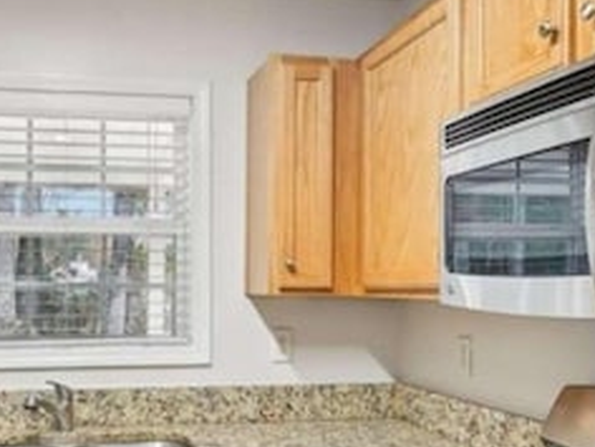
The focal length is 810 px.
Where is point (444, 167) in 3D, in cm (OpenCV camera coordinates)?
(33, -12, 197)

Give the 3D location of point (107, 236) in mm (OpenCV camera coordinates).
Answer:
(-677, 46, 2803)

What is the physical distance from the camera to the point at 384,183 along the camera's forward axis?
2.43 m

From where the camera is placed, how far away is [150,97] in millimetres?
2823

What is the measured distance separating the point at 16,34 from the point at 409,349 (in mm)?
1761

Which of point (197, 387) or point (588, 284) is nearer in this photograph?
point (588, 284)

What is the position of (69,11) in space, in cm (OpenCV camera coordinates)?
(-78, -72, 274)

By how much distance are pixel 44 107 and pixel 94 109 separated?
0.56 feet

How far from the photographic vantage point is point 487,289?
5.71 ft

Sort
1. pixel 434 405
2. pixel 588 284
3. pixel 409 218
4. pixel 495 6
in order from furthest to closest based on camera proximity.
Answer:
pixel 434 405 → pixel 409 218 → pixel 495 6 → pixel 588 284

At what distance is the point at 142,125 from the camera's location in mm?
2868

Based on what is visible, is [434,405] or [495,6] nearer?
[495,6]

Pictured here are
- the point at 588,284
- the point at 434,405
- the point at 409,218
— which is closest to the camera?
the point at 588,284

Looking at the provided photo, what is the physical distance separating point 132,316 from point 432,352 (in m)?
1.04

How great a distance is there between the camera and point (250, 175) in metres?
2.84

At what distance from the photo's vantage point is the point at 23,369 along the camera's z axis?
259cm

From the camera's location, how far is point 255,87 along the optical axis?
282 centimetres

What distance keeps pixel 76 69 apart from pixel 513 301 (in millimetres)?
1735

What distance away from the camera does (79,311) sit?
2.75m

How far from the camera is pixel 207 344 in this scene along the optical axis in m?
2.81

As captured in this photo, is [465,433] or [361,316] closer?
[465,433]

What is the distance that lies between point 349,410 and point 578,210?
1.65 m

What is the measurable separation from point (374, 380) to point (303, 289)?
612mm
